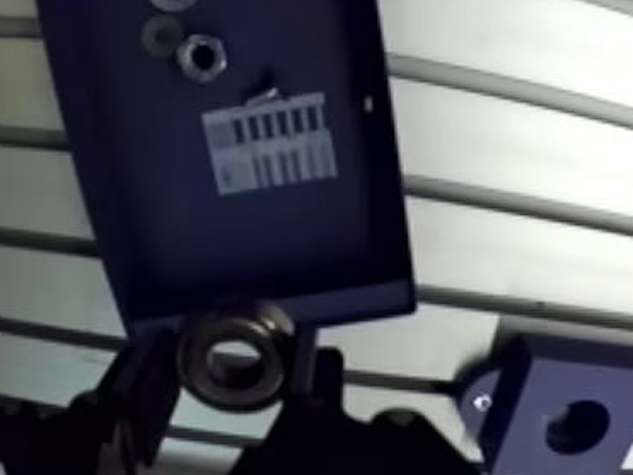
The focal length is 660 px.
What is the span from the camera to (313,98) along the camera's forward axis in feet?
0.85

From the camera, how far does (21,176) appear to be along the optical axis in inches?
11.05

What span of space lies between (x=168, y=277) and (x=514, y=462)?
0.625ft

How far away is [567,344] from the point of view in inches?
11.69

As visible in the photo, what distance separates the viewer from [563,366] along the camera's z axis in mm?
282

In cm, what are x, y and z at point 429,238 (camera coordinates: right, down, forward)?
(5.0, 0.0, 28.8)

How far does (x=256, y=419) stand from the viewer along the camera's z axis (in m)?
0.33

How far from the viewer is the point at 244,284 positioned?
285 mm

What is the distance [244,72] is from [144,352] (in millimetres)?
137

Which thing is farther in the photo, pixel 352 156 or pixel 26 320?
pixel 26 320

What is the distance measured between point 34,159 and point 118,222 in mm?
53

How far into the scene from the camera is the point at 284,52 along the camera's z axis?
0.829 feet

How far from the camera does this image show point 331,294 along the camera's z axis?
10.50 inches

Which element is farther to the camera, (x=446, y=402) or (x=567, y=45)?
(x=446, y=402)

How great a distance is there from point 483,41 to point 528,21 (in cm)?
2.1

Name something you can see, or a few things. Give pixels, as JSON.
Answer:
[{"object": "housing", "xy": [570, 407]}]

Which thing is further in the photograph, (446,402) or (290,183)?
(446,402)

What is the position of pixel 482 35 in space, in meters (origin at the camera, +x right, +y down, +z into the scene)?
(0.067, -0.084, 0.254)
